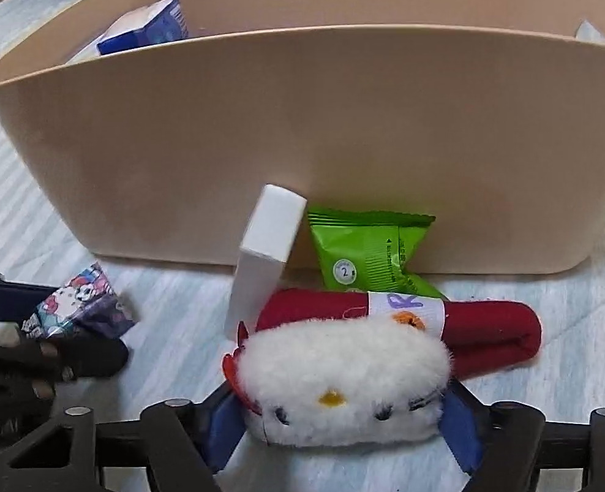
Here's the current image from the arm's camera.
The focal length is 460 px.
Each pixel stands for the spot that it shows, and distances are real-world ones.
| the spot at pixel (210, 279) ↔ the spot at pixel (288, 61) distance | 119 mm. |
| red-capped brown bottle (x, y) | No red-capped brown bottle visible. |
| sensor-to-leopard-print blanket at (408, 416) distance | No leopard-print blanket in this image. |
